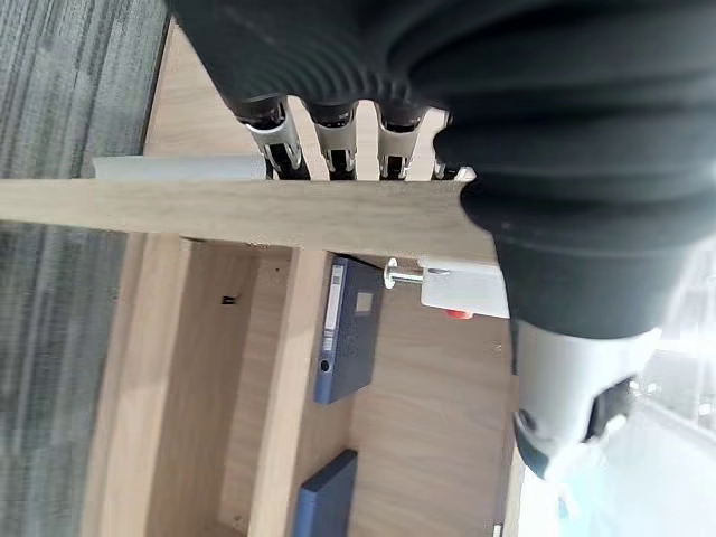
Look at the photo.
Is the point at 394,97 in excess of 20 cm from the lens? no
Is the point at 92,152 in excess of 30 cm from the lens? yes
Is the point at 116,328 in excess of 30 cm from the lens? yes
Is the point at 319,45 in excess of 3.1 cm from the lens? yes
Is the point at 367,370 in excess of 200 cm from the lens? no
